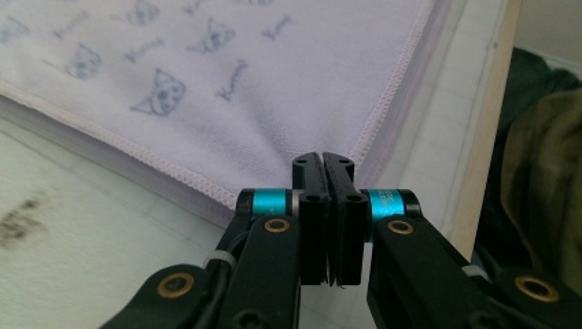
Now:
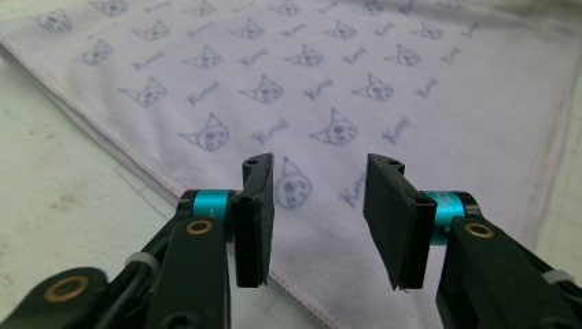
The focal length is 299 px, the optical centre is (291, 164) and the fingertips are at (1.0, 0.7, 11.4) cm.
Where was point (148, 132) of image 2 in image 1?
[11, 66]
